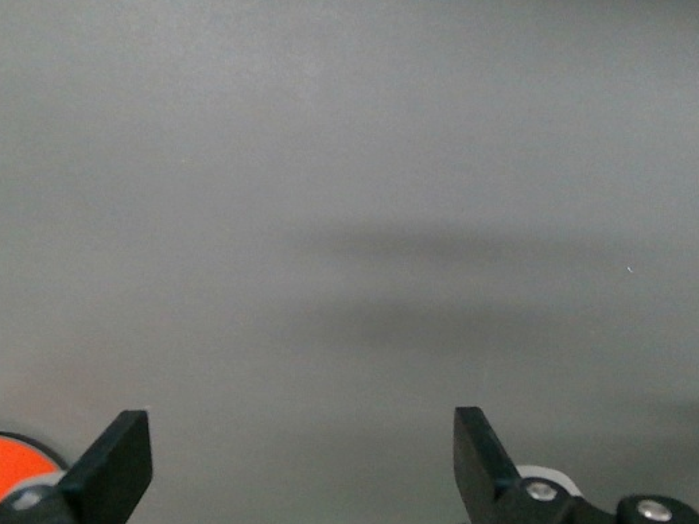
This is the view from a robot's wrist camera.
Please tell me the depth of the point at <605, 294> as seen from the camera.
[a] 116 cm [b] 57 cm

[b]

From the point at <531, 375>, how far is the point at <121, 422>?
[a] 171 cm [b] 116 cm [c] 79 cm [d] 53 cm

[d]

Which has the larger depth value, the point at <121, 422> or the point at <310, 120>?
[a] the point at <310, 120> [b] the point at <121, 422>

[a]

Can you estimate how far the point at <684, 449> is from the point at <605, 294>?
[a] 36 cm [b] 22 cm

[b]

Of the point at <569, 194> and the point at <684, 449>, which lies nearer to the camera?
[a] the point at <569, 194> [b] the point at <684, 449>

[a]

Depth reading at the point at <267, 243>?
[a] 91 cm [b] 55 cm

[b]

